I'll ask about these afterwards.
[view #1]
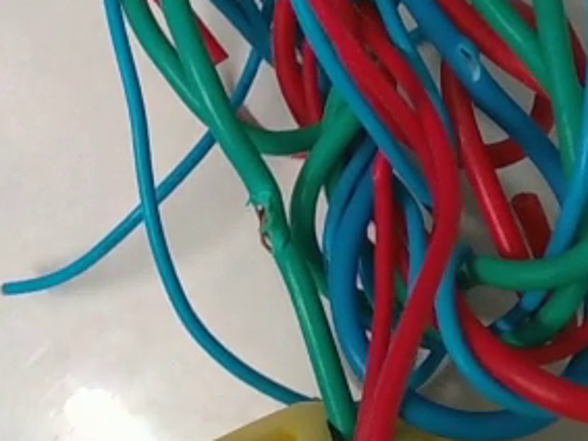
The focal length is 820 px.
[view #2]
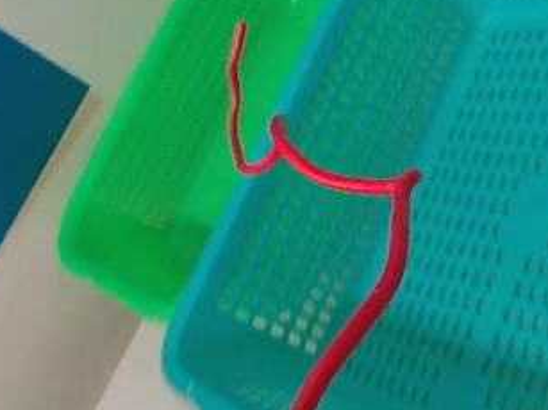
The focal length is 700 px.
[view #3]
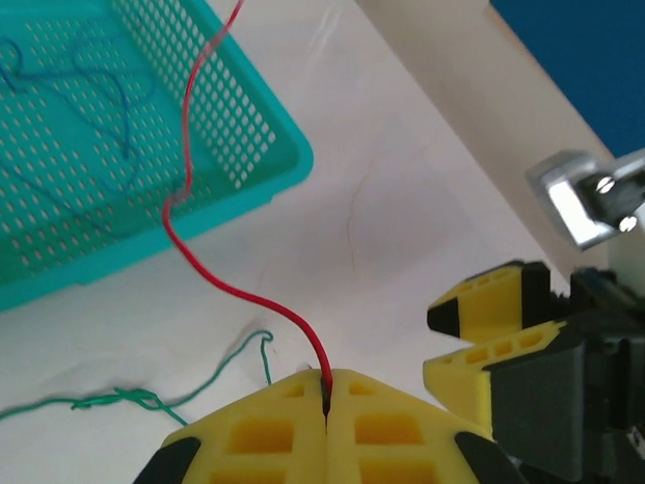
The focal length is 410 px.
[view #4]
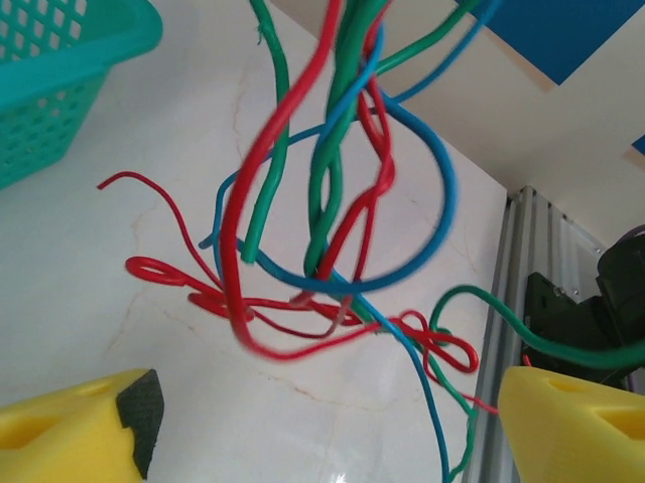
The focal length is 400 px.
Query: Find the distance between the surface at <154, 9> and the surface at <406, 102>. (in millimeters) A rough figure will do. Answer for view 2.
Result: 294
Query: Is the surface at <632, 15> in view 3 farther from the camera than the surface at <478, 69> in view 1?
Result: Yes.
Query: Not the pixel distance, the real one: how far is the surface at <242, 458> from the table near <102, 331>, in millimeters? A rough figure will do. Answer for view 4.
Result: 97
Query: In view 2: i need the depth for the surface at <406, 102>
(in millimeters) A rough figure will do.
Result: 466
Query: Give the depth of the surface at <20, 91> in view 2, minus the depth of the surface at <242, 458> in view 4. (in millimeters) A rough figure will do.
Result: 398
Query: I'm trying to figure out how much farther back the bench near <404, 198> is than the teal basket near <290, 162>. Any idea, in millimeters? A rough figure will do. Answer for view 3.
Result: 183
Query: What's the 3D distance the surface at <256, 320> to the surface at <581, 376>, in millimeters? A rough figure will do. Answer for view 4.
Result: 273
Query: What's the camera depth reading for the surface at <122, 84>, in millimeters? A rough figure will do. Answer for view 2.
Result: 648
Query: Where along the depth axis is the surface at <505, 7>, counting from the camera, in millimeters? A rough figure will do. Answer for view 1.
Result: 78
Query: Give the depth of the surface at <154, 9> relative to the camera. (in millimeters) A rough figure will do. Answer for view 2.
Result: 652
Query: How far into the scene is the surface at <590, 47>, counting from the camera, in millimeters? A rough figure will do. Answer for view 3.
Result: 532
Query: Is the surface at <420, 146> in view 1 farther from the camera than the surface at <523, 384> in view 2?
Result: No.
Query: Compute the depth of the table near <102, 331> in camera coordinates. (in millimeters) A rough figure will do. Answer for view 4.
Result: 202
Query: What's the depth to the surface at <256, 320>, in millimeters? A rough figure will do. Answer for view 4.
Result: 249
